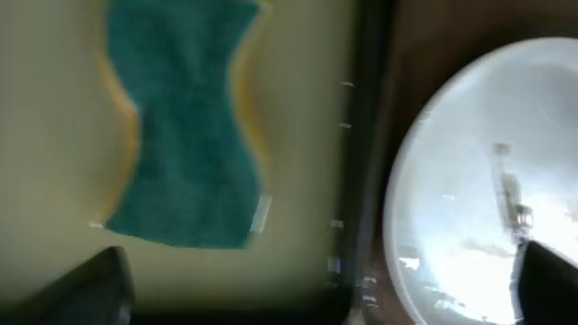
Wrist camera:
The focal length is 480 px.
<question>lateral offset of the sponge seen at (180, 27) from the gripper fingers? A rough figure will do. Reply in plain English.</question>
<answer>Measured sideways from the fingers, the position of the sponge seen at (180, 27) is 6 cm left.</answer>
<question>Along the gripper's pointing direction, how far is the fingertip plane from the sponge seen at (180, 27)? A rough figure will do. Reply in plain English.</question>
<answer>The gripper's remaining advance to be level with the sponge seen at (180, 27) is 13 cm.</answer>
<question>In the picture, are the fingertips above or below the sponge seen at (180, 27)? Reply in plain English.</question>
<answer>In the picture, the fingertips are below the sponge seen at (180, 27).</answer>
